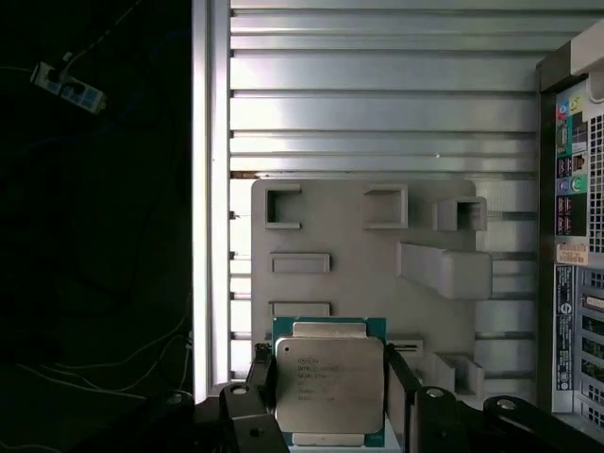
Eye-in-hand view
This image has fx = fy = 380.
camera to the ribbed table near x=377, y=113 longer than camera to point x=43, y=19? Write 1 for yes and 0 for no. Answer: 0
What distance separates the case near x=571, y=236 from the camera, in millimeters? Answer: ~328 millimeters
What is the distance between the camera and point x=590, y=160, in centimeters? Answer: ~30.7 centimeters
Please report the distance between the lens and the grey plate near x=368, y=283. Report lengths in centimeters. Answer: ~36.2 centimeters
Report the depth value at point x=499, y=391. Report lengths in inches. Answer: ~14.6 inches
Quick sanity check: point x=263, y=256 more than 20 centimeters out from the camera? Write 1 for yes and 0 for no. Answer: 1
